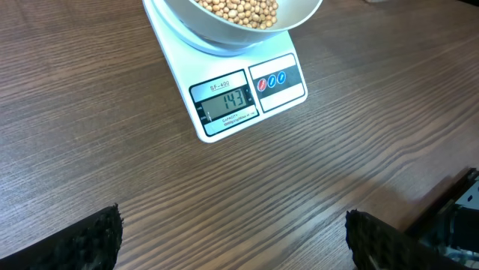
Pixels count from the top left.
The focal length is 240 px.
What is the remaining forward travel for the fingers to reach the white bowl @ x=218, y=30? [mm] 140 millimetres
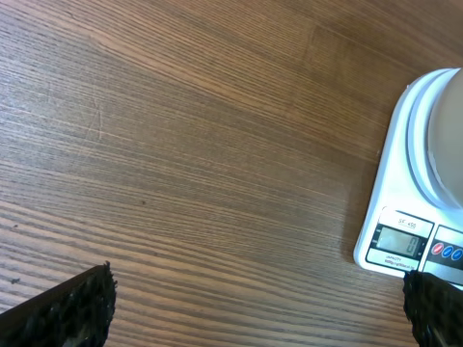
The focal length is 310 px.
What is the remaining forward travel for the fingers to reach the display @ x=395, y=241? [mm] 167 millimetres
